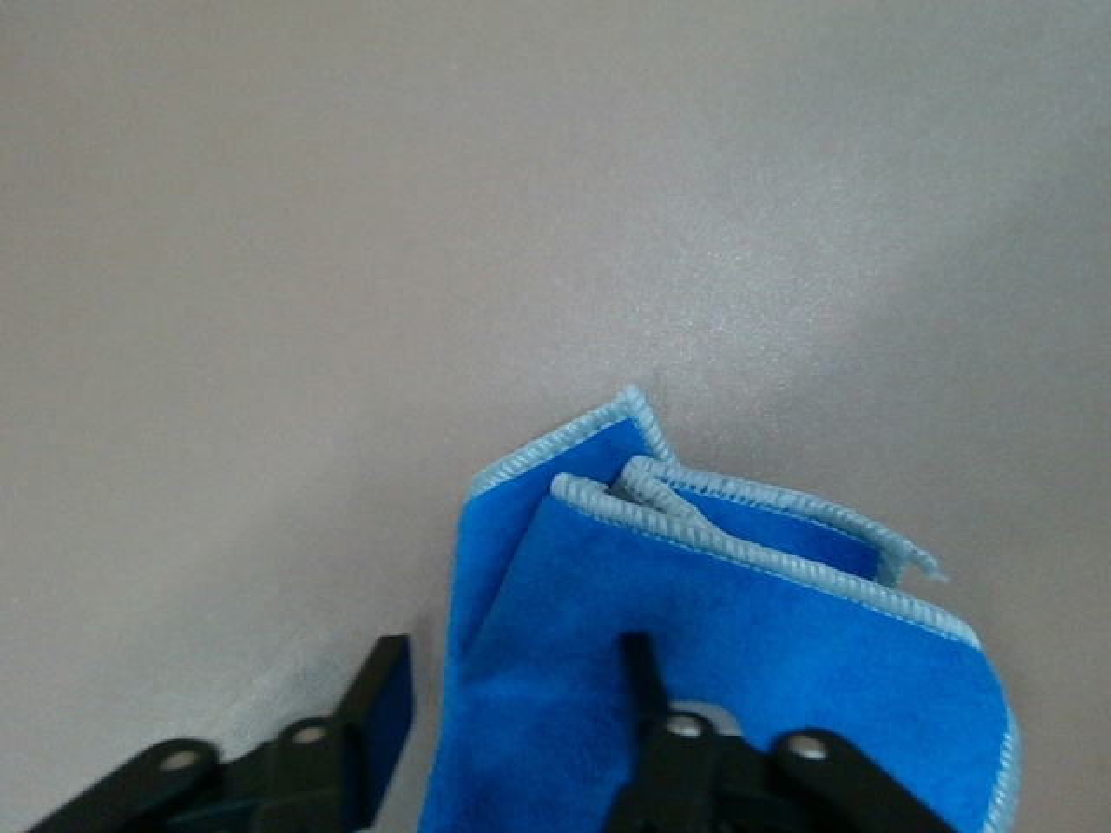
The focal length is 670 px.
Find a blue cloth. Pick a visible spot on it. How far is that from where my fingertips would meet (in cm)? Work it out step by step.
Where the fingertips would meet: at (515, 663), depth ≈ 16.4 cm
Blue cloth: at (773, 611), depth ≈ 15.0 cm
Ahead = object depth - fingertip depth = 15.0 - 16.4 = -1.4 cm
Right of the fingertips ≈ 5.9 cm
Down from the fingertips ≈ -1.7 cm
Total distance = √(ahead² + right² + down²) = √((-1.4)² + 5.9² + (-1.7)²) = 6.3 cm
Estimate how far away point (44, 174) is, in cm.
19.5
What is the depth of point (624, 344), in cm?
18.0
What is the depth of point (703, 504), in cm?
16.3
